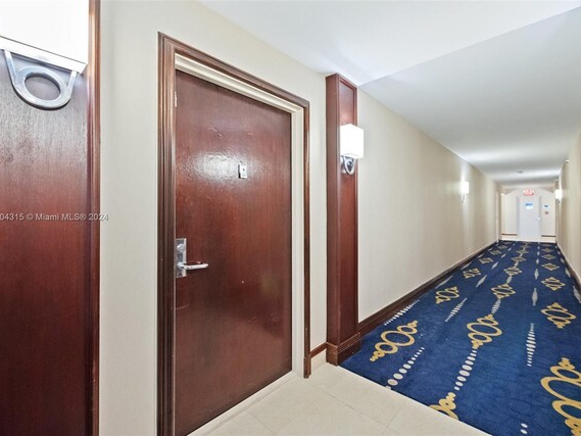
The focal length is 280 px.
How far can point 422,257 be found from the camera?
4.06m

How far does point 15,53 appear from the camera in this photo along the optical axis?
1.02 metres

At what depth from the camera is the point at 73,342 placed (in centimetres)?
115

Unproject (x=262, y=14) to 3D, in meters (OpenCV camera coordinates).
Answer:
(-0.15, -1.16, 1.63)

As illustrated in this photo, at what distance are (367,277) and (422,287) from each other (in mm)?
1662

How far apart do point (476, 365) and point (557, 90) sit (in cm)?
265

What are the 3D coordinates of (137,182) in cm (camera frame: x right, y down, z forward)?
(-70, -16, 134)

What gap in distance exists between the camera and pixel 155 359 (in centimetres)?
142

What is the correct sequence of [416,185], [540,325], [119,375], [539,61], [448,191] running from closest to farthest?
[119,375] < [539,61] < [540,325] < [416,185] < [448,191]

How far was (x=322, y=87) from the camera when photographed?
2.33 m

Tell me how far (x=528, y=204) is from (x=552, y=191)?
3.95 feet

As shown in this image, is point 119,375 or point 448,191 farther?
point 448,191

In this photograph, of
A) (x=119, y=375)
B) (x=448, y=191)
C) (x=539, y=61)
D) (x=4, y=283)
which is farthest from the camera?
(x=448, y=191)

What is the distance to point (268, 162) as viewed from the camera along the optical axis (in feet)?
6.59

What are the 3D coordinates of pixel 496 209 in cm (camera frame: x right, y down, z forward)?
(752, -30, 999)

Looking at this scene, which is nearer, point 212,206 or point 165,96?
point 165,96

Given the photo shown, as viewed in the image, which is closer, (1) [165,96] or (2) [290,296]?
(1) [165,96]

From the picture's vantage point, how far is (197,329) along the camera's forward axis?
1664mm

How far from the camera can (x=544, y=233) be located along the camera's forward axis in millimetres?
12453

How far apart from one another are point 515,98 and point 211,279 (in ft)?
11.0

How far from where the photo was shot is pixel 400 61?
2085mm

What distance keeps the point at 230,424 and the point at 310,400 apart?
53 centimetres

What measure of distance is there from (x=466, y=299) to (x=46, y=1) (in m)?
4.59
